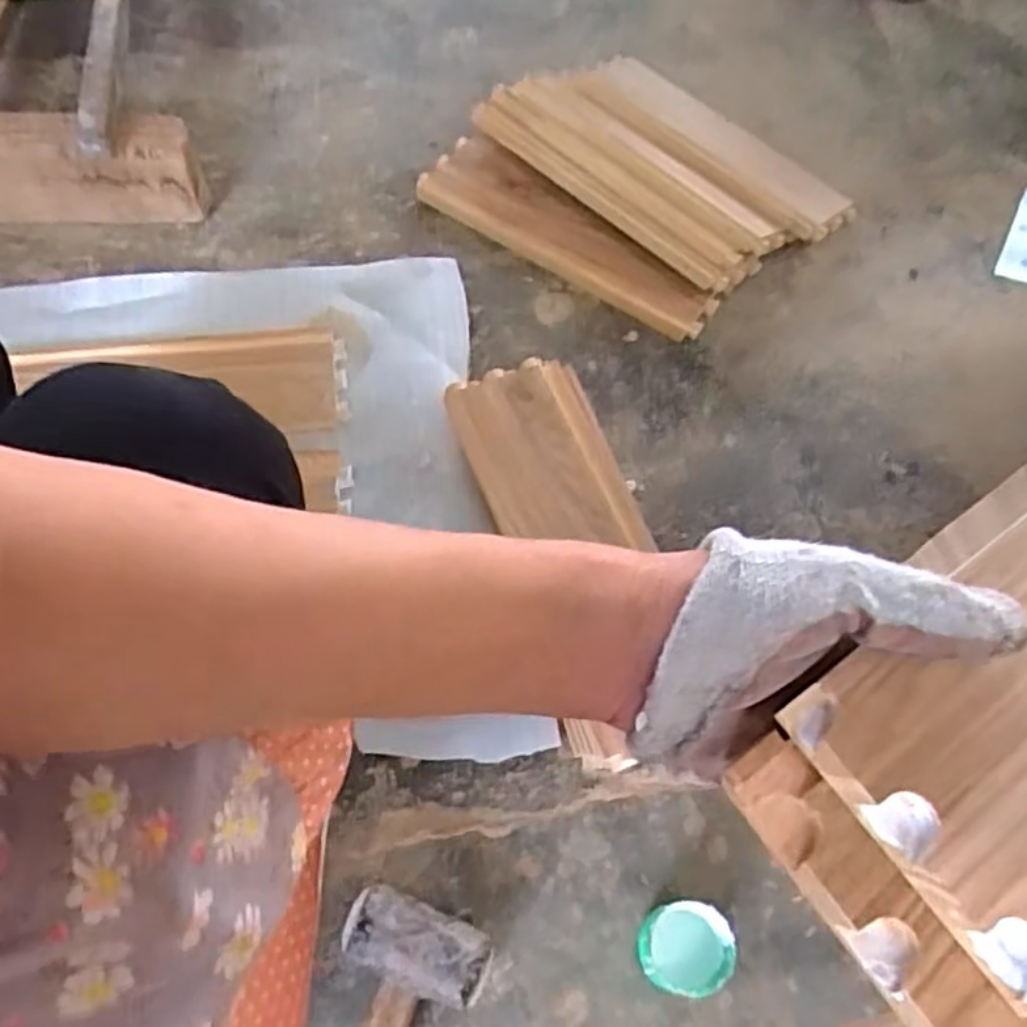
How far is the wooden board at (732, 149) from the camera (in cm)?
103.9
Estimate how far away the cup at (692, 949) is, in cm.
63.3
